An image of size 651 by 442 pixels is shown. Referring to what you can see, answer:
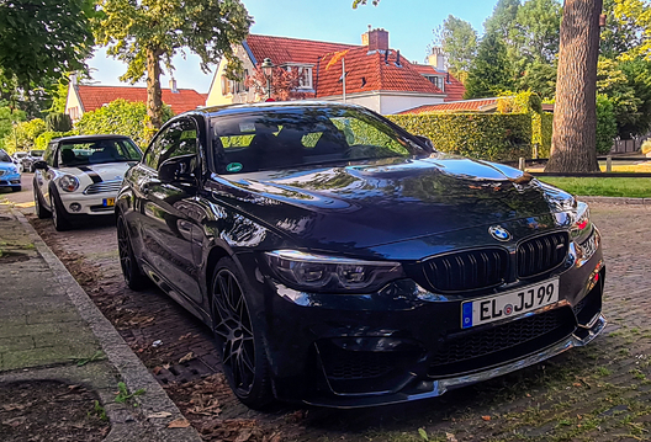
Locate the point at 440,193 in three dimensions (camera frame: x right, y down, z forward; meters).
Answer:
(0.62, -0.14, 3.53)

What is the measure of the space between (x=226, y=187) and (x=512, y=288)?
5.92 ft

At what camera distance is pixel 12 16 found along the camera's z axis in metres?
7.34

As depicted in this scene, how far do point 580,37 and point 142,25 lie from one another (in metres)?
23.4

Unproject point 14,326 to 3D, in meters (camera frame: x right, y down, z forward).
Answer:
(-2.48, 0.85, 5.40)

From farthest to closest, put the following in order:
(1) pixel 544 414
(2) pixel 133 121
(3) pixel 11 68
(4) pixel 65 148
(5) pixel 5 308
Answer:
(2) pixel 133 121, (4) pixel 65 148, (3) pixel 11 68, (5) pixel 5 308, (1) pixel 544 414

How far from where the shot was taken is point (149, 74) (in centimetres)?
3477

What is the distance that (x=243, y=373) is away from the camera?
3.64 m

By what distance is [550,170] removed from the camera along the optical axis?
1656 cm

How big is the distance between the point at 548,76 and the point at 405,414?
188ft

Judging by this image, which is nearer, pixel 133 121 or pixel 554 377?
pixel 554 377

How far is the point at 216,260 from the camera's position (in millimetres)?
3876

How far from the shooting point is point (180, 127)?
5.55 m

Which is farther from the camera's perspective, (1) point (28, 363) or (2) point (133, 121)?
(2) point (133, 121)

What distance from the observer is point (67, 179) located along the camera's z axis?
466 inches

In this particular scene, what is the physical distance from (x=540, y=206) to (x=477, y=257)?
0.68 metres

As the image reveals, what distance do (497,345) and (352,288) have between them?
0.83 m

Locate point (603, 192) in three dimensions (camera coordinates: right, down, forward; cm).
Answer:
(564, -58, 1327)

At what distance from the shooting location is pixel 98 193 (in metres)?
11.8

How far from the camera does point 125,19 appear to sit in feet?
107

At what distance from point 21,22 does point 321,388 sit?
6.16m

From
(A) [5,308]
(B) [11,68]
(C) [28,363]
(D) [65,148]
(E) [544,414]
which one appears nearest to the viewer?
(E) [544,414]

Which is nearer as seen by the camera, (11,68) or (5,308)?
(5,308)
